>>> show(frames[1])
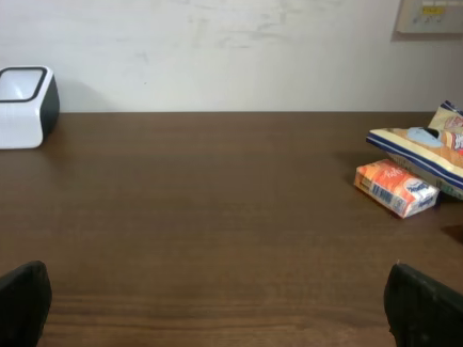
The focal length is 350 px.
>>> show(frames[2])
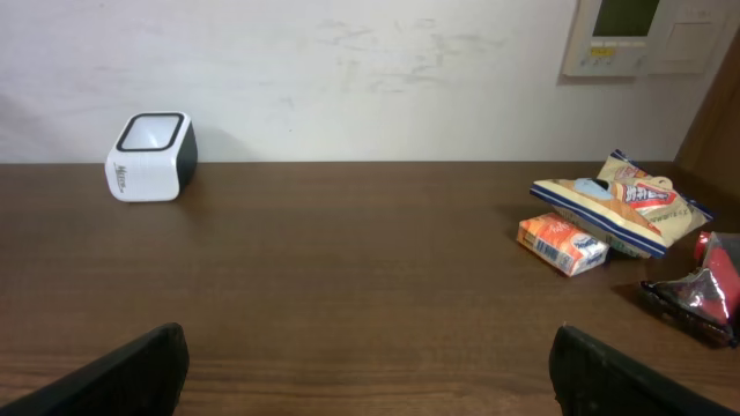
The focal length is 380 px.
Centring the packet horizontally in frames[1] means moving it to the left.
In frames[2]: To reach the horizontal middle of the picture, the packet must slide left.
